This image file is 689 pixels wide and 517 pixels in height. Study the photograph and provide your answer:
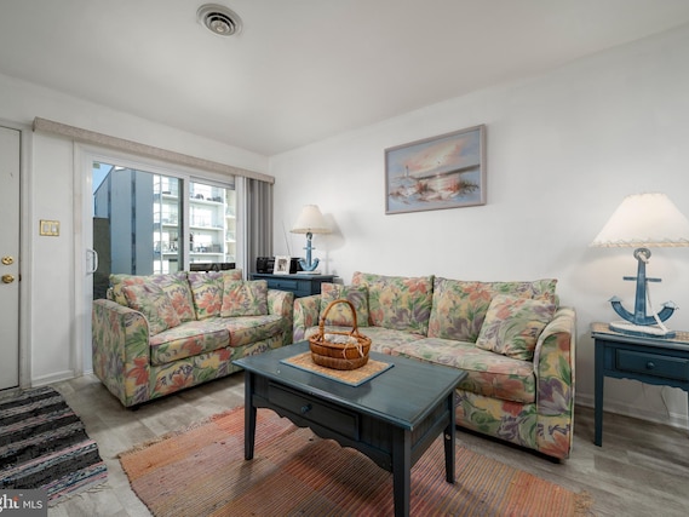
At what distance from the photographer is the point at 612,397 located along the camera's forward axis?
209 cm

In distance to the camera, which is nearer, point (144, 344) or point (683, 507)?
point (683, 507)

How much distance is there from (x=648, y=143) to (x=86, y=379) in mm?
4558

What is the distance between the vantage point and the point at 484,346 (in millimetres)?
1980

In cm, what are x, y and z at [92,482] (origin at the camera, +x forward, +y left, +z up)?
(146, 114, -102)

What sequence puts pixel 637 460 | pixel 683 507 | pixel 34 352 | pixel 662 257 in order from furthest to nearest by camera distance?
1. pixel 34 352
2. pixel 662 257
3. pixel 637 460
4. pixel 683 507

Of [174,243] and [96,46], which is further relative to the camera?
[174,243]

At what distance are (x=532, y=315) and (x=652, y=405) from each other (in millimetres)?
1039

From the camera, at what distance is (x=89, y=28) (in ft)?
6.31

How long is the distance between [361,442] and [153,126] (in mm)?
3467

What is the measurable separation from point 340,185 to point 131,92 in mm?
2028

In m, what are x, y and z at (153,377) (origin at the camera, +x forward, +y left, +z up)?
(2.19, 1.31, -0.81)

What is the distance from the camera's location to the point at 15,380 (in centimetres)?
252

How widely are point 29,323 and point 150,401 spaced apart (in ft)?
4.16

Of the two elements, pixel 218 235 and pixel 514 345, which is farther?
pixel 218 235

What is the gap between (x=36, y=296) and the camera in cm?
261

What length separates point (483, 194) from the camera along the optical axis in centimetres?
258

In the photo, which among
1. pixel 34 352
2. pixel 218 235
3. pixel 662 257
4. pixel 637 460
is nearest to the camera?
pixel 637 460

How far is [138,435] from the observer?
1.85 m

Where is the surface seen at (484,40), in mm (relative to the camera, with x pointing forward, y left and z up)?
(1985, -898, 1388)

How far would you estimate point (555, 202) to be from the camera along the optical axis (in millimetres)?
2294

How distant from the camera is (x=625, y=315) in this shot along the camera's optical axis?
1.82m

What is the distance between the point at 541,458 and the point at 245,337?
2.18 metres
